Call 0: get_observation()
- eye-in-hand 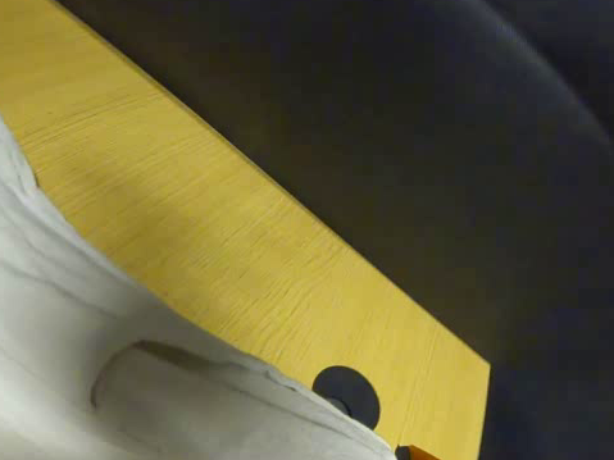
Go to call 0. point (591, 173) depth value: 7.8 in
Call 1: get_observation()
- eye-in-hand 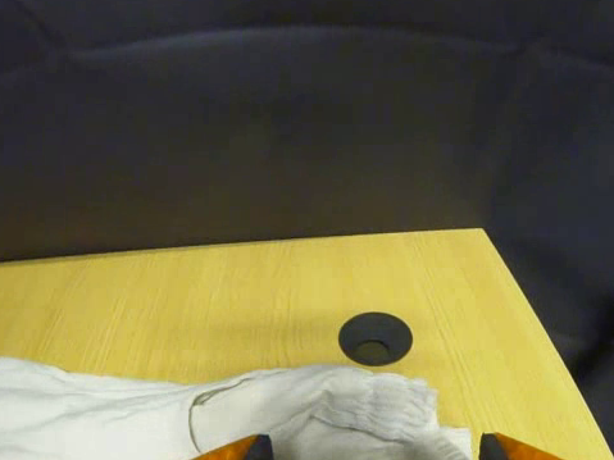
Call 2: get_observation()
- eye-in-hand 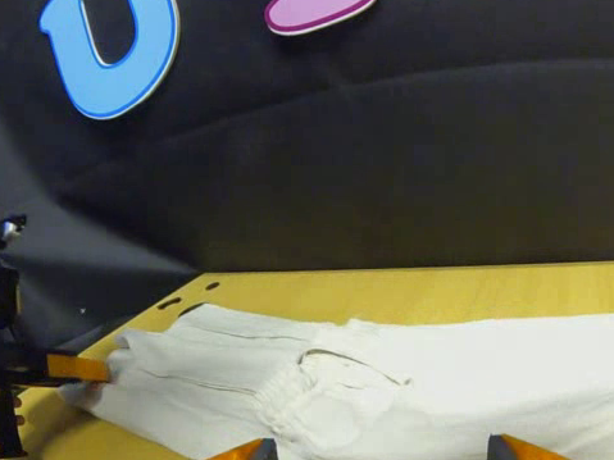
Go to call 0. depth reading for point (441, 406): 12.5 in
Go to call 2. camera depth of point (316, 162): 17.9 in
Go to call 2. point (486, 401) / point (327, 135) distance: 13.0 in
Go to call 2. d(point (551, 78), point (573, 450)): 12.4 in
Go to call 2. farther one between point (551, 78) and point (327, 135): point (327, 135)
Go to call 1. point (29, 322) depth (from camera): 11.8 in
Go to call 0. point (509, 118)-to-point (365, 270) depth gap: 6.6 in
